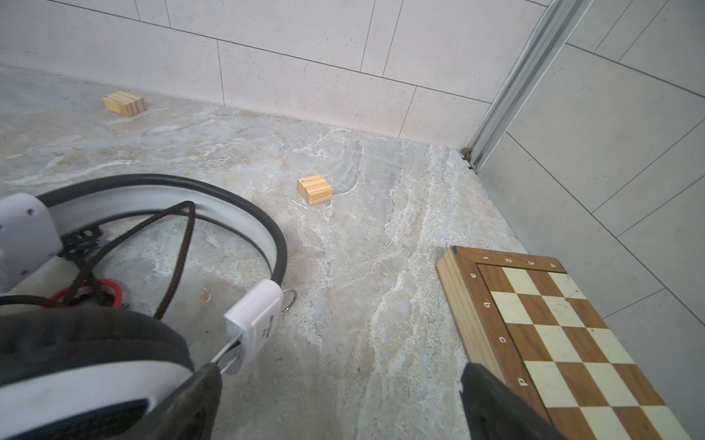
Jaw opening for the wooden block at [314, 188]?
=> 1.4 inches or so.
